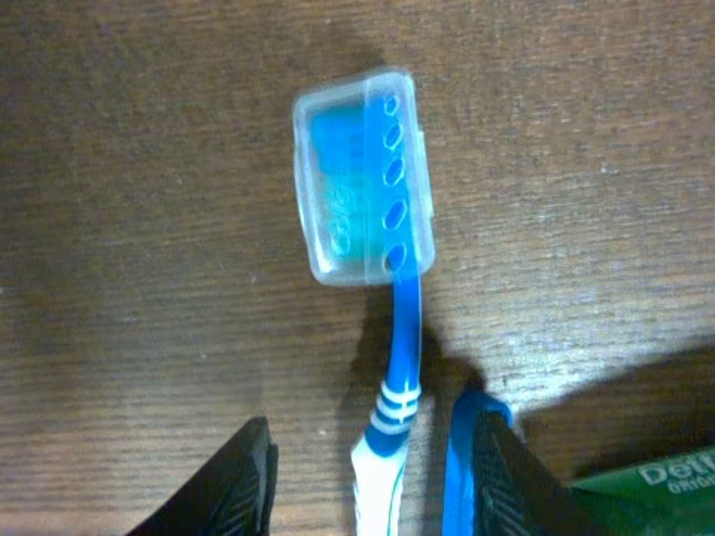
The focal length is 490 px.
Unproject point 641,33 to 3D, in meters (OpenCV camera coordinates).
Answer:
(0.056, -0.047, 0.095)

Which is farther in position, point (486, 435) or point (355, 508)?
point (355, 508)

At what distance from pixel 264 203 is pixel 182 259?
2.2 centimetres

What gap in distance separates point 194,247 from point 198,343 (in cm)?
2.2

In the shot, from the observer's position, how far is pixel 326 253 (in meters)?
0.091

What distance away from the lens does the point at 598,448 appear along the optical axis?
110 millimetres

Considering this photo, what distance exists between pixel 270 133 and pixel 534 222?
2.29 inches

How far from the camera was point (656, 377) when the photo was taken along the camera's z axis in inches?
4.22

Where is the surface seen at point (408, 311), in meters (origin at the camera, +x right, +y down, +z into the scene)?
(0.011, 0.009, 0.101)

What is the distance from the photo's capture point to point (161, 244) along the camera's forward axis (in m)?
0.104

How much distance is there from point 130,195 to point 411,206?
0.061 metres

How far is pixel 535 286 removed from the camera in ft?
0.342

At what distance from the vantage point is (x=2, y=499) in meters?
0.116

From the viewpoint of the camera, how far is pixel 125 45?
9.8cm

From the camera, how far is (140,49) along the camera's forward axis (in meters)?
0.098

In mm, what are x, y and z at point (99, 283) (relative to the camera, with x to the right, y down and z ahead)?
(-57, 3, 106)

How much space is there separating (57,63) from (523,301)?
11.0 cm

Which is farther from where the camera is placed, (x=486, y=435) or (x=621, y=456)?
(x=621, y=456)

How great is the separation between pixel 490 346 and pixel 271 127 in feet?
0.218

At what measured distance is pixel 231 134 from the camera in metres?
0.100
